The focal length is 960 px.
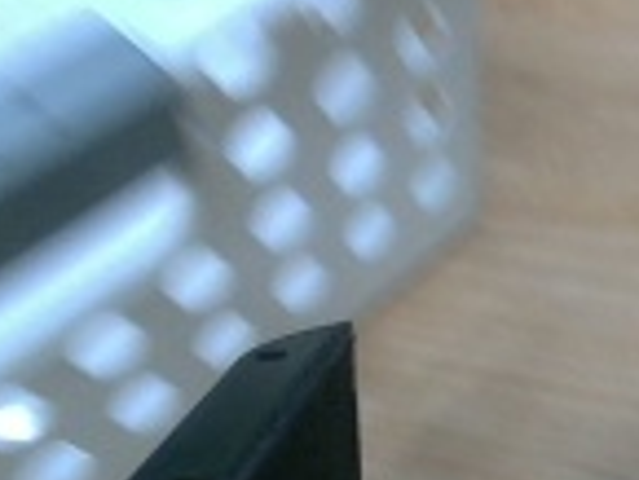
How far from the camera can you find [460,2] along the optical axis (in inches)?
5.92

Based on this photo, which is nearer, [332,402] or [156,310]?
[332,402]

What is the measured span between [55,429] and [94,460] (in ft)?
0.035

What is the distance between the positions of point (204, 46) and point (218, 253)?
0.032m

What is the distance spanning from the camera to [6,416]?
136 millimetres

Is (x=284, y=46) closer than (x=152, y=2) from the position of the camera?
Yes

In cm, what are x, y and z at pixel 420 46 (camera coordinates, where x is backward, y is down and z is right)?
(-15.0, -2.9, 1.6)

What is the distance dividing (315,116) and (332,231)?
0.076 ft

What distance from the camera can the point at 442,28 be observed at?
151 mm

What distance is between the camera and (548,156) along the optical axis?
0.200m

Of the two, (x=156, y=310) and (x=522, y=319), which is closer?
(x=156, y=310)

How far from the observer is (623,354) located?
0.541ft

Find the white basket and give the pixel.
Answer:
[165, 195]

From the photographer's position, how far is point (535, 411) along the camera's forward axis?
0.160 m

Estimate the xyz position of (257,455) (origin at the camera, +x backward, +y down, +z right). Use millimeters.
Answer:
(-75, 17, -5)

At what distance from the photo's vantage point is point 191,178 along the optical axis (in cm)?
13.6

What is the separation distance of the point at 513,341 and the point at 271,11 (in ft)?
0.244

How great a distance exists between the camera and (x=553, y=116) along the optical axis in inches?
8.17
